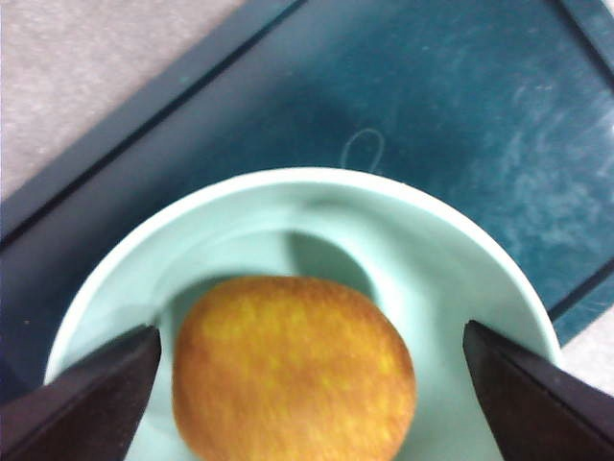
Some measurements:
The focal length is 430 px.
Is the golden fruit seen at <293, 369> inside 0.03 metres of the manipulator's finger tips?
Yes.
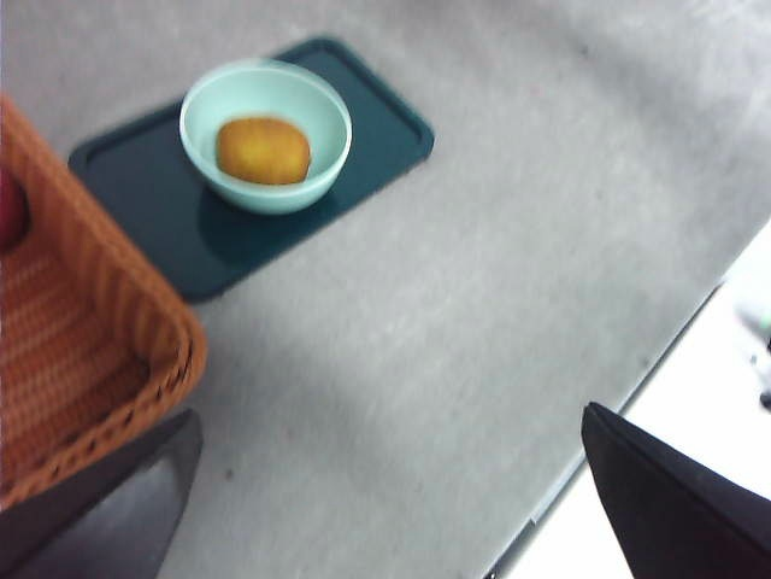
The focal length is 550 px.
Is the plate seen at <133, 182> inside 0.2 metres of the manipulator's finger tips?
No.
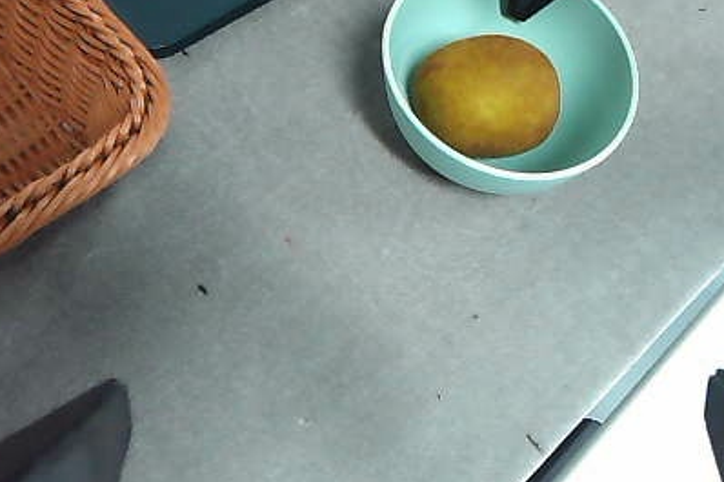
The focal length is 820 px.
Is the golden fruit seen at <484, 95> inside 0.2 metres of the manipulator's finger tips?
No.
